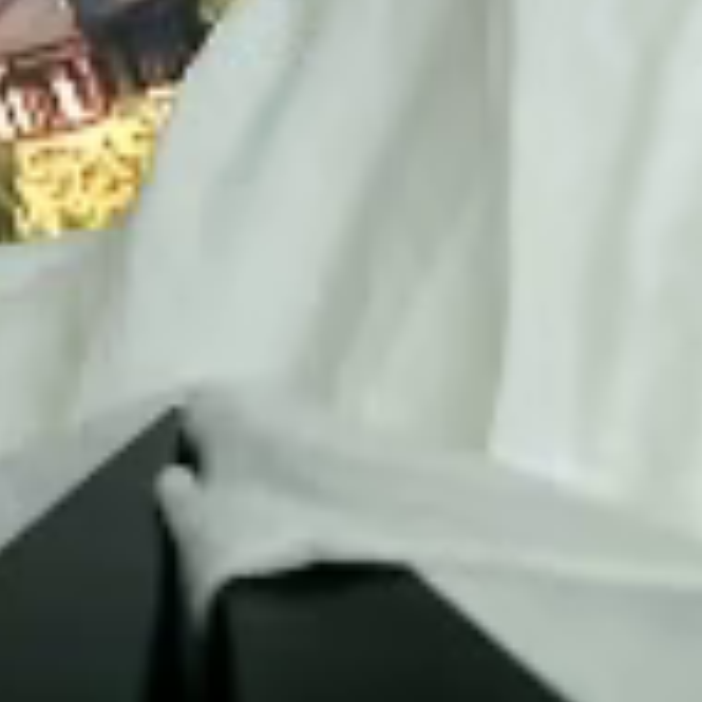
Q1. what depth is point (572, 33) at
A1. 249 mm

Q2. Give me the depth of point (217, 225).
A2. 286 mm

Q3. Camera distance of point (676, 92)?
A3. 247 mm

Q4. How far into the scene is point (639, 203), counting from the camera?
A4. 270 mm

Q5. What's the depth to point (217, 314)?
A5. 282 mm

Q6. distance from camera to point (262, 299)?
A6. 280 mm

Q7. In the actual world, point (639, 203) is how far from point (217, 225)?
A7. 66 mm

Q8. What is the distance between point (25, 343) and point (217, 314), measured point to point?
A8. 49 mm

